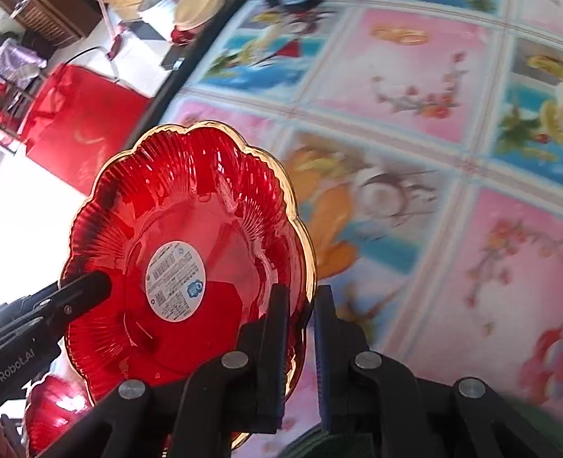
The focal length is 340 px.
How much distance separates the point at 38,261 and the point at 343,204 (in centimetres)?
218.3

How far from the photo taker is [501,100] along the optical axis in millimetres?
192

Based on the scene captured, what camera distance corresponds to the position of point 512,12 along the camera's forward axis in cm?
19.9

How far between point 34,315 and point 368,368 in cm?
15.6

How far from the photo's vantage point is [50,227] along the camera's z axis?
68.45 inches

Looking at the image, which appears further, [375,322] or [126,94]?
[126,94]

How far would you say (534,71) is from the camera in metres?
0.183

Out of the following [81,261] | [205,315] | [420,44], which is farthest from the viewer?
[420,44]

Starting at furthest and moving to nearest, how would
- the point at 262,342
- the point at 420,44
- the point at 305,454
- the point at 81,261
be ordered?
the point at 420,44
the point at 81,261
the point at 305,454
the point at 262,342

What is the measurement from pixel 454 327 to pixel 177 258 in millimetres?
160

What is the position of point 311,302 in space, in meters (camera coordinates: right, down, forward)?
(0.010, 0.025, 0.115)

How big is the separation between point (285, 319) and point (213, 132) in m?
0.098

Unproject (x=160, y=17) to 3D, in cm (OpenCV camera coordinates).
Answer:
(-63.9, -106.4, 140.4)

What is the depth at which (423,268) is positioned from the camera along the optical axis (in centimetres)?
18.9

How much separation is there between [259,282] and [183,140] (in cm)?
8.2

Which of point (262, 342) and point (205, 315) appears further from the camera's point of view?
point (205, 315)

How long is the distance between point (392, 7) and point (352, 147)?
15.9 cm

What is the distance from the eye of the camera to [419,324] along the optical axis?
0.181m

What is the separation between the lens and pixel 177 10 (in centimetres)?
78.1

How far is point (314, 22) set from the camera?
288mm

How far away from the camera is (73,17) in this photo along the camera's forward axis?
96.27 inches

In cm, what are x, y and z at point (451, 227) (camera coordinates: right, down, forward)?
(10.3, 0.0, 18.8)

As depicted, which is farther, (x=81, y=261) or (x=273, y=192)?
(x=81, y=261)
